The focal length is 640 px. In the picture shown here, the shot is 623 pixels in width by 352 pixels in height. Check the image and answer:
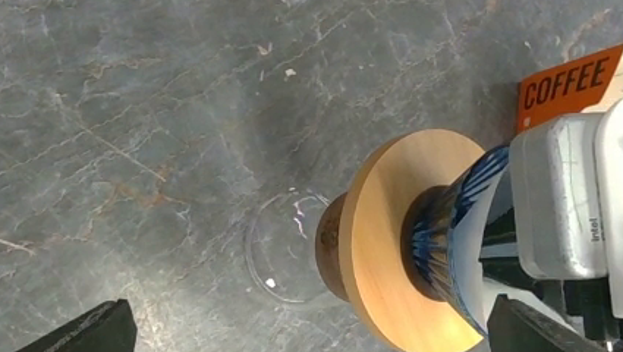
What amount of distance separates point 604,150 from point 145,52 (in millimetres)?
313

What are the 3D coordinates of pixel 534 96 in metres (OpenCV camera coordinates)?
(0.197, -0.070, 0.565)

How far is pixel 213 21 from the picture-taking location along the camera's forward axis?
43.1cm

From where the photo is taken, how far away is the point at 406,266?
1.013 ft

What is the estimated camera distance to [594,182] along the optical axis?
6.11 inches

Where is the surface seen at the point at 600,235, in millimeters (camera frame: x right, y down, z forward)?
(70, 15, 152)

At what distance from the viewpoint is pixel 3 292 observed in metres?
0.347

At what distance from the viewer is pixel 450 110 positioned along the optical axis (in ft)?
1.791

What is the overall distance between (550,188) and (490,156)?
0.387 ft

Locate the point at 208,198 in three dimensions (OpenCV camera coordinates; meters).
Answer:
(-0.067, 0.016, 0.418)

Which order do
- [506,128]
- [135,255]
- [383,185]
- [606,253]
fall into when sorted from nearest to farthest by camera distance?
1. [606,253]
2. [383,185]
3. [135,255]
4. [506,128]

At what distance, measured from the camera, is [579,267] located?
0.496 ft

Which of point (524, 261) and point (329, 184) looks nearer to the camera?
point (524, 261)

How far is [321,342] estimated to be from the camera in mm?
456

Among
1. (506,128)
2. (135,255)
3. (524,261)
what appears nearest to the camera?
(524,261)

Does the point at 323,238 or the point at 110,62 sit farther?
the point at 110,62

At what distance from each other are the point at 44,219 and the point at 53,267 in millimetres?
28

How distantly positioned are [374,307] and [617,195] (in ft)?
0.549

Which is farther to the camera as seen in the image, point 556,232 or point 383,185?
point 383,185

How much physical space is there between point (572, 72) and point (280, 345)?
1.059 ft

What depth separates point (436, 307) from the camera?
0.324m

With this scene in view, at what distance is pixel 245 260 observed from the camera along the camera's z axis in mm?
429

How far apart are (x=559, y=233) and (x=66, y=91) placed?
0.307m
